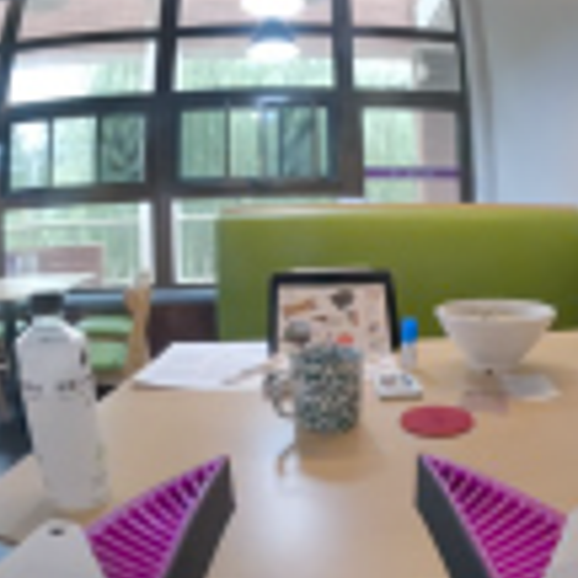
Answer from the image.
depth gap pixel [2, 40] vs pixel [527, 40] (meters): 0.61
distance between pixel [527, 40] and pixel [339, 157] (meters): 1.58
range pixel [2, 40] to pixel [77, 404] (meters): 3.76
